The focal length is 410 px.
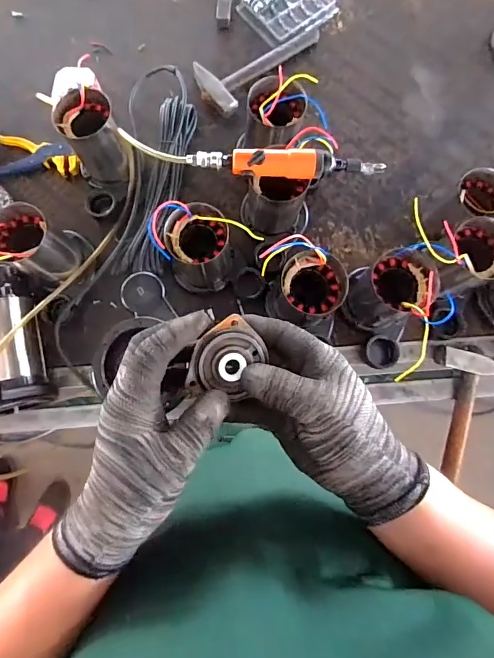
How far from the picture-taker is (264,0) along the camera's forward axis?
0.786 m

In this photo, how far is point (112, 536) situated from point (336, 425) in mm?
167

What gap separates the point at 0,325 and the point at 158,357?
48.3cm

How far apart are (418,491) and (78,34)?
100.4 centimetres

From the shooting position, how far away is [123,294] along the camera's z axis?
501mm

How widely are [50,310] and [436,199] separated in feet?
2.419

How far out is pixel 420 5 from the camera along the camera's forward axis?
0.862 m

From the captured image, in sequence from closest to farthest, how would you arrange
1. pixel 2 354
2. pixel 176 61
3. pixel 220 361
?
1. pixel 220 361
2. pixel 2 354
3. pixel 176 61

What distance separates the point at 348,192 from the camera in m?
0.776

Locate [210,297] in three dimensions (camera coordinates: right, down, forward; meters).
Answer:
(-0.066, -0.059, 0.717)

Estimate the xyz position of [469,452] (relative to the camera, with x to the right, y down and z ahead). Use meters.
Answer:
(0.812, 0.441, 1.614)

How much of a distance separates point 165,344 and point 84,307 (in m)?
0.473

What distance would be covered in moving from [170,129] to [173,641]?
71.7 centimetres

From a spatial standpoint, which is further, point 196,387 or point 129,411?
point 196,387

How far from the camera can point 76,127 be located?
2.012 ft

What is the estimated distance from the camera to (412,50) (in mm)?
832

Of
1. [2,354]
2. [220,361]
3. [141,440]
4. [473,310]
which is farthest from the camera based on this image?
[473,310]

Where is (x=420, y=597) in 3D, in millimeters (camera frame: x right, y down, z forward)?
(113, 174, 299)

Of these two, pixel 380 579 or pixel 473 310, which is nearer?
pixel 380 579

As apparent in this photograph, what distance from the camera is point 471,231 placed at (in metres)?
0.627

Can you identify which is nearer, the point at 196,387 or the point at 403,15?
the point at 196,387

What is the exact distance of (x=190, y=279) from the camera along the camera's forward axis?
2.314ft

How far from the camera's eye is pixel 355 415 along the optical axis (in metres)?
0.302
